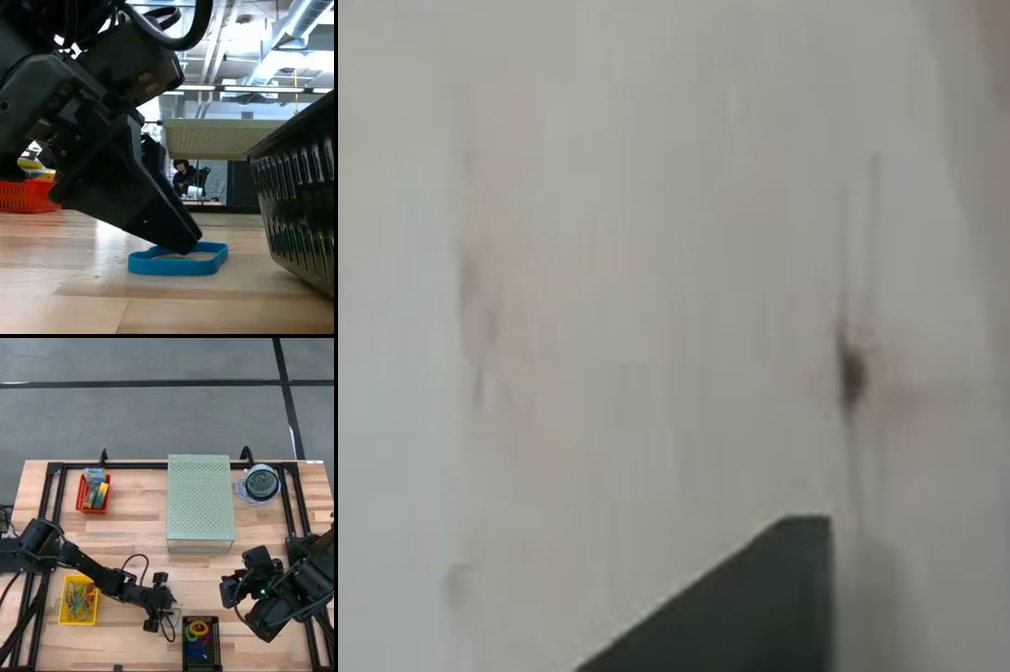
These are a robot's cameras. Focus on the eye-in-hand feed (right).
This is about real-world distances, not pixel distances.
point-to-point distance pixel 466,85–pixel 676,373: 1.6 inches
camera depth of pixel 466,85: 5.8 inches
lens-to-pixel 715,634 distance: 3.3 inches
